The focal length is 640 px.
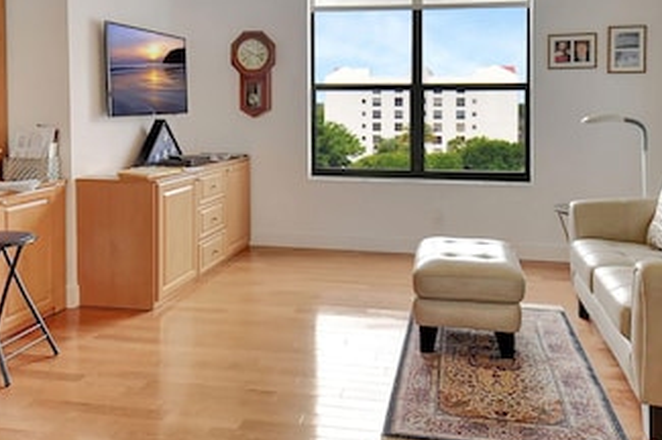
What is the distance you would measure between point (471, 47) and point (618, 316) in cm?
310

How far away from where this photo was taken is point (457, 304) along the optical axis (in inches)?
125

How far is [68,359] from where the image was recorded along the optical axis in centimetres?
338

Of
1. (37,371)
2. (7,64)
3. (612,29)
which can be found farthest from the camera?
(612,29)

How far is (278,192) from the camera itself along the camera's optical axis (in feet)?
18.8

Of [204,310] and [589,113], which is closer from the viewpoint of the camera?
[204,310]

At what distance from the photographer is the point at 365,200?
5570mm

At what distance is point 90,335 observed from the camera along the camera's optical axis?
3718 mm

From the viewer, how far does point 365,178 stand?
18.3 feet

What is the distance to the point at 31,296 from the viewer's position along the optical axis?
385 centimetres

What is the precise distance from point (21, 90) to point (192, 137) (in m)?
1.91

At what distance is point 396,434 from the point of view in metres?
2.55

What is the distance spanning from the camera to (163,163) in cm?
478

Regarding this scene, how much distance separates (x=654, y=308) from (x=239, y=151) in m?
4.06

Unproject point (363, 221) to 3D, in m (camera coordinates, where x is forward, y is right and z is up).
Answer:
(5.61, 0.29, 0.01)

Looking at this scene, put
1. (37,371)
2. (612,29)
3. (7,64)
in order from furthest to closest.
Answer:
(612,29) → (7,64) → (37,371)

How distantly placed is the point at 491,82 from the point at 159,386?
3.58 meters

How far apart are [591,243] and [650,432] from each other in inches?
57.4

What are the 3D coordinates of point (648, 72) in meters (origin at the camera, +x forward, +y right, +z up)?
(4.88, 2.52, 1.17)

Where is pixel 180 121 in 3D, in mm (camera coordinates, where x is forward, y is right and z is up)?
(5687, -1327, 890)

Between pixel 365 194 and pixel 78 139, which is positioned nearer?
pixel 78 139

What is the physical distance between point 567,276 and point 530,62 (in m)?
1.73
